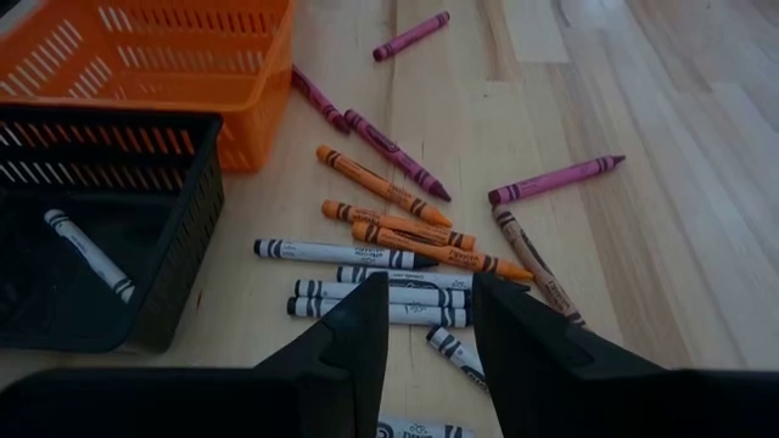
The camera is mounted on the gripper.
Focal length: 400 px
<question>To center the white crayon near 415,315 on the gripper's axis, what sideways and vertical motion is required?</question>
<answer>0.1 cm to the left and 4.8 cm down</answer>
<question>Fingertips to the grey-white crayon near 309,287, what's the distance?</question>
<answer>approximately 9.1 cm</answer>
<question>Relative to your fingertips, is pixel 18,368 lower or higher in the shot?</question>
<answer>lower</answer>
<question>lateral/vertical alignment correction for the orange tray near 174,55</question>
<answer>16.5 cm to the left and 6.7 cm up</answer>
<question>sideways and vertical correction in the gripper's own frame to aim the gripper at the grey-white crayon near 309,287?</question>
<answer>5.0 cm to the left and 3.9 cm down</answer>
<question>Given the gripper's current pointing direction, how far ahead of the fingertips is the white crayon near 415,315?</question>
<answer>approximately 5.7 cm</answer>
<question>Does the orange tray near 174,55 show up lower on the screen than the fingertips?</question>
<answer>no</answer>
